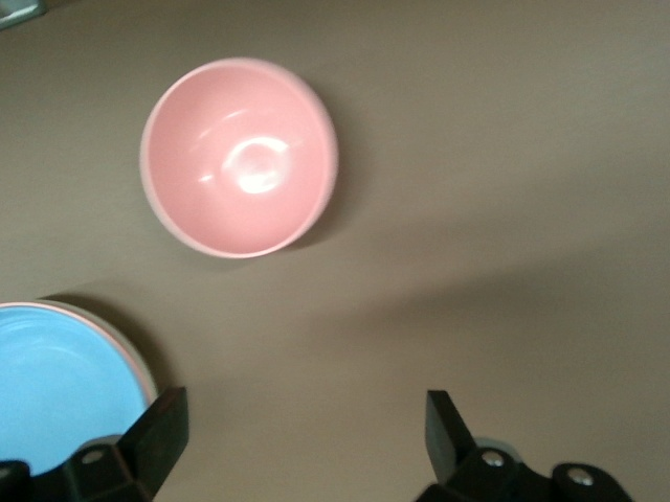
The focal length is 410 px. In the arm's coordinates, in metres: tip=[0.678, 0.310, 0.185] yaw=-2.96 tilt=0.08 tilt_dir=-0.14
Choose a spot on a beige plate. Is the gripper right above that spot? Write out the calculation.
Beige plate: pixel (73, 381)
Spot straight below the gripper: (339, 304)
Offset right in the image ≈ -0.235 m
Offset up in the image ≈ -0.067 m
Image right, in the arm's axes = (cos(yaw), sin(yaw)) = (cos(-2.96), sin(-2.96)) = (-0.984, -0.181)
Image up, in the arm's axes = (-sin(yaw), cos(yaw)) = (0.181, -0.984)
Move = offset right * image right + offset up * image up = -0.235 * (-0.984, -0.181) + (-0.067) * (0.181, -0.984) = (0.219, 0.108) m
New position = tip + move = (0.678, 0.310) + (0.219, 0.108) = (0.897, 0.418) m
Distance to move = sqrt(0.219^2 + 0.108^2) = 0.244 m
Lined up (within 0.02 m)? 0.244 >= 0.02, so no
